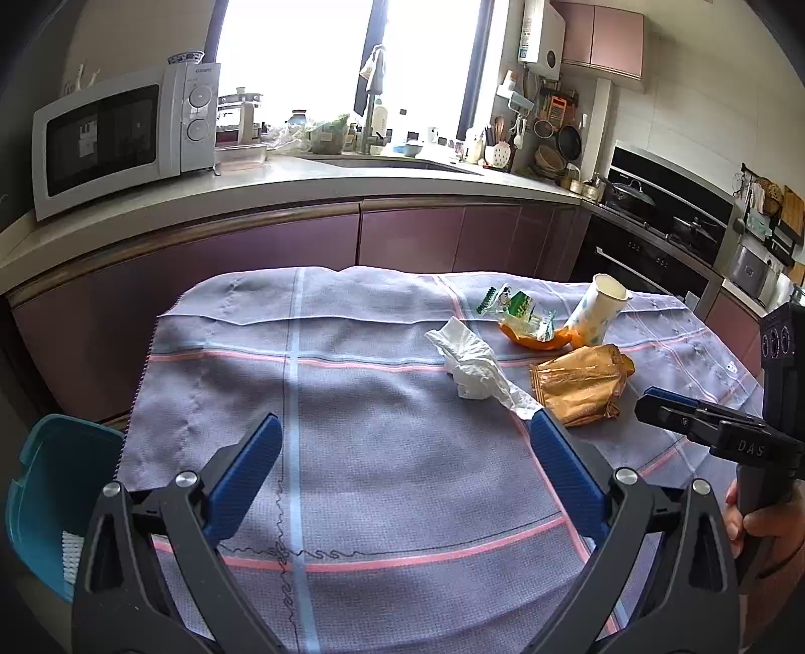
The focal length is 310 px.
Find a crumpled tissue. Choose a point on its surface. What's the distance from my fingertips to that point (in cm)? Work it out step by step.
Where the fingertips would meet: at (405, 406), depth ~ 13.1 cm
Crumpled tissue: at (471, 365), depth ~ 22.2 cm
Ahead = object depth - fingertip depth = 22.2 - 13.1 = 9.1 cm
Right of the fingertips ~ 4.8 cm
Down from the fingertips ~ -0.6 cm
Straight-line distance = sqrt(ahead**2 + right**2 + down**2) = sqrt(9.1**2 + 4.8**2 + (-0.6)**2) = 10.3 cm
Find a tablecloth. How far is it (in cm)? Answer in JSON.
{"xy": [378, 453], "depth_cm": 17.9}
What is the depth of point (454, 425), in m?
0.206
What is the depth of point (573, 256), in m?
1.486
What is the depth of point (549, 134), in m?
1.618
